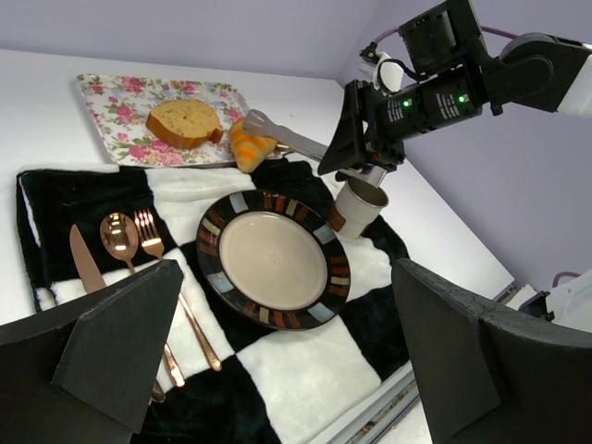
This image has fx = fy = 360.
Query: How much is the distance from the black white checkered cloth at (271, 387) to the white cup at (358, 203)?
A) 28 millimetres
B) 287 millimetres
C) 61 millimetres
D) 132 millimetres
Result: B)
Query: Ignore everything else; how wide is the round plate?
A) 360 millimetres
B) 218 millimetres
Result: B)
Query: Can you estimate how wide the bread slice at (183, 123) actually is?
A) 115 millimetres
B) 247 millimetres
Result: A)
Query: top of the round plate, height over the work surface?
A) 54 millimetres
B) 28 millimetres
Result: B)
